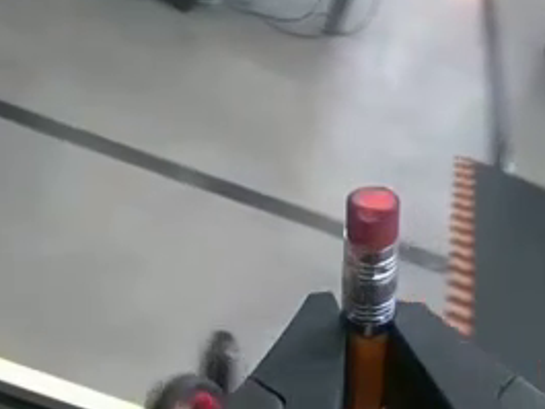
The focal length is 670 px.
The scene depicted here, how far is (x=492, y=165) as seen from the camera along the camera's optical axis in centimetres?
233.5

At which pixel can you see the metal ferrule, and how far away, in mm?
(369,284), 92 mm

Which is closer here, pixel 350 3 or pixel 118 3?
pixel 118 3

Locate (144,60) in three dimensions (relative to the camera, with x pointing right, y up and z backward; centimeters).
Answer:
(-45.5, 51.7, -243.8)

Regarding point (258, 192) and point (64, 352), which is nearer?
point (64, 352)

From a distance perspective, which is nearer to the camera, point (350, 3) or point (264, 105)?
point (264, 105)

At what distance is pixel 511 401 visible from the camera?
68mm

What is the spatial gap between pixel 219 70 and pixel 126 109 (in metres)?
0.46

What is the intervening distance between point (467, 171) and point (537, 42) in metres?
1.63

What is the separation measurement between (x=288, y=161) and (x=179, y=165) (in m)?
0.37

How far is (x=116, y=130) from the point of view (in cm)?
207.5

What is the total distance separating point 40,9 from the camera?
2.52m

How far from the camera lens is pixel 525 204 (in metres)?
2.13

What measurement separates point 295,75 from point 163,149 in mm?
773

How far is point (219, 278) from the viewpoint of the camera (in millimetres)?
1716

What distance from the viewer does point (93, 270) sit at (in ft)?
5.34

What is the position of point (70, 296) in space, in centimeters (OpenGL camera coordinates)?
(-45.7, -21.1, -154.9)

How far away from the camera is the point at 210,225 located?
186.1 cm
